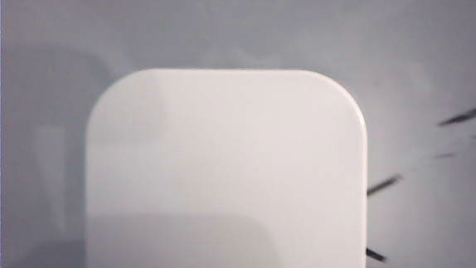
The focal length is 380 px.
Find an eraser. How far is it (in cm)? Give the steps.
Location: (225, 204)
Edge pixels: (85, 206), (366, 206)
Size in the image = 366 - 85 = 281 px
Actual size ≈ 6.3 cm
Distance = focal length · actual size / size in the image = 380 · 6.3 / 281 = 8.5 cm
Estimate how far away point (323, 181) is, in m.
0.086
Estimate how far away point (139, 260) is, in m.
0.086
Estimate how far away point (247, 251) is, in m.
0.086
